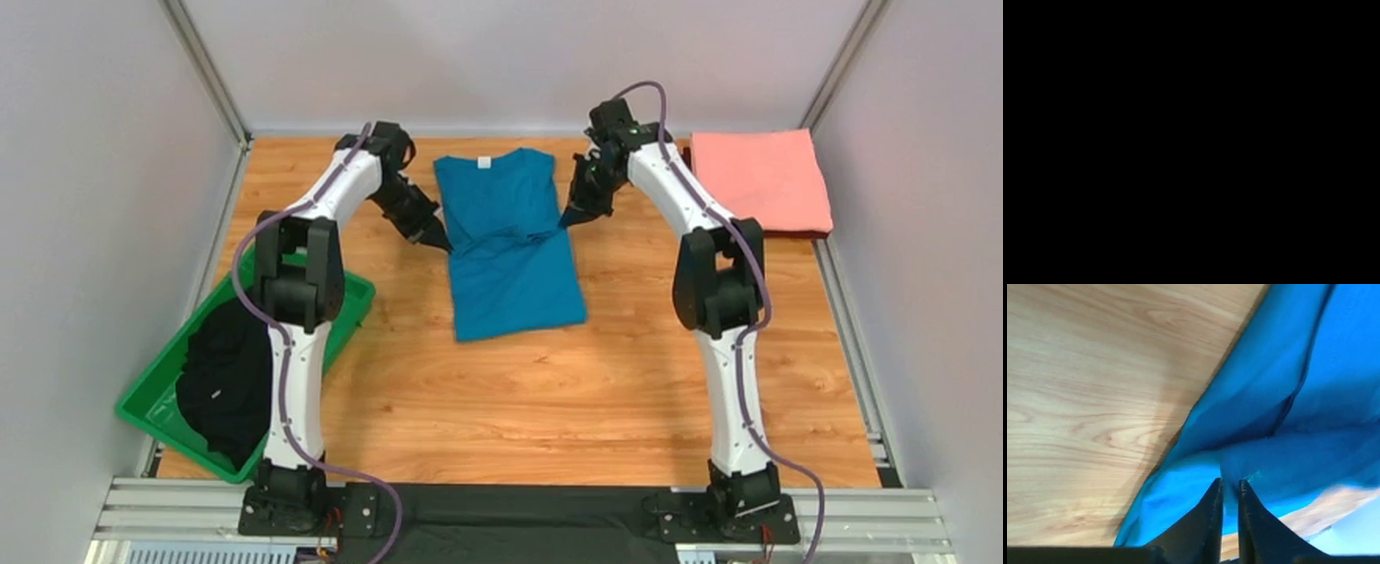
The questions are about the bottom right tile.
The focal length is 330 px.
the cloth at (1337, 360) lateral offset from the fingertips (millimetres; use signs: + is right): 56
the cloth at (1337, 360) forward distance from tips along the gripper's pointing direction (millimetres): 62
